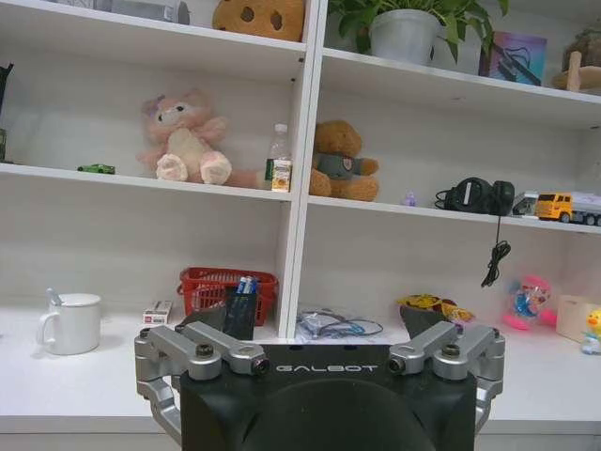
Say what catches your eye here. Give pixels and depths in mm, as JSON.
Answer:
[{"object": "green toy car", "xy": [97, 169], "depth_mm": 839}, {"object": "red basket", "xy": [224, 286], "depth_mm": 900}, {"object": "black pen cup", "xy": [241, 308], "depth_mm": 835}, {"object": "white mug", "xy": [70, 322], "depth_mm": 676}]

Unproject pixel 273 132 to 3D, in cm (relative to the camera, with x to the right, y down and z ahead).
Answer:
(-6.2, -28.4, 108.3)

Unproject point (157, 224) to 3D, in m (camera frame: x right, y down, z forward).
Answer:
(-0.393, -0.013, 1.051)

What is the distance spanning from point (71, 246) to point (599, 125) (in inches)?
64.57

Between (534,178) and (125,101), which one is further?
(534,178)

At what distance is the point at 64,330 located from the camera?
67.4 cm

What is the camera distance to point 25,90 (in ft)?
3.220

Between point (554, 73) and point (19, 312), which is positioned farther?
point (554, 73)

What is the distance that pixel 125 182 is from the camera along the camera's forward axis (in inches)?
31.49

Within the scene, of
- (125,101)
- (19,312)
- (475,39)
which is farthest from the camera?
(475,39)

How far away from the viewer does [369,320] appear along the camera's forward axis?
1012mm

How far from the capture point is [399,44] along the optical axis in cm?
90.7

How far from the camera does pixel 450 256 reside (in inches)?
46.85

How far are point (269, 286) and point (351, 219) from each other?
35.8 cm

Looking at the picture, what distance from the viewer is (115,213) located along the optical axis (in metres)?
1.033

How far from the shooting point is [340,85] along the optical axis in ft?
3.395

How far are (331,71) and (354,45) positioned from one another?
202mm

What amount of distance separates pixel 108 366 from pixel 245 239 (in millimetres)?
524
